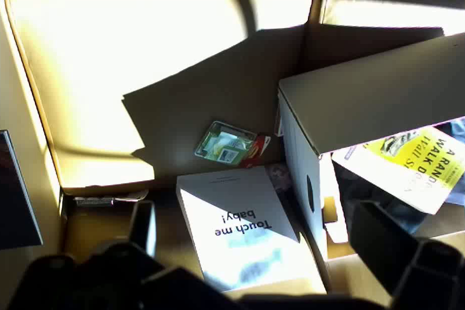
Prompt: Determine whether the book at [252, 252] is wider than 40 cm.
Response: No

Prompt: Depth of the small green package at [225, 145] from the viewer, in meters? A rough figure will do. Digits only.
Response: 0.86

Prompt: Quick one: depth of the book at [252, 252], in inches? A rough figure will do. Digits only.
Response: 31

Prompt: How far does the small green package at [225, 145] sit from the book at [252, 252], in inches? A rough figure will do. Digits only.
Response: 10

